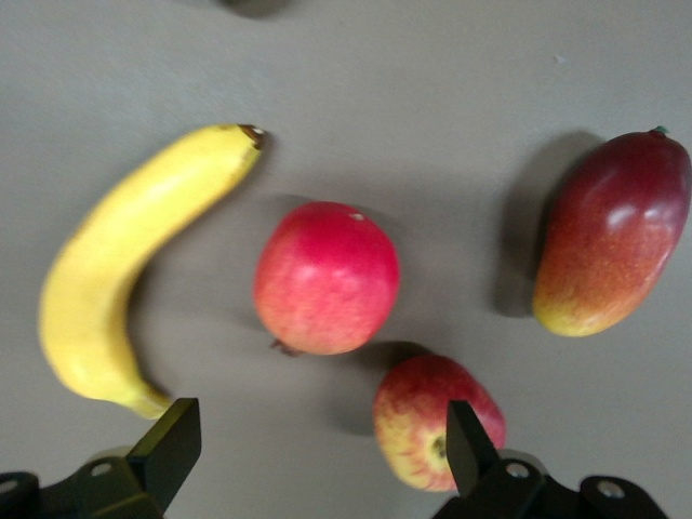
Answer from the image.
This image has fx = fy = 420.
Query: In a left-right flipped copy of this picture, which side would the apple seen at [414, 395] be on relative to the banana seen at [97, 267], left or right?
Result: left
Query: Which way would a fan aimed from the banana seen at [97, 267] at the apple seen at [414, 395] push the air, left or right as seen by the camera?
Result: right
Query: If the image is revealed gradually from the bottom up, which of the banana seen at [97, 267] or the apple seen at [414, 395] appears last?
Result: the banana
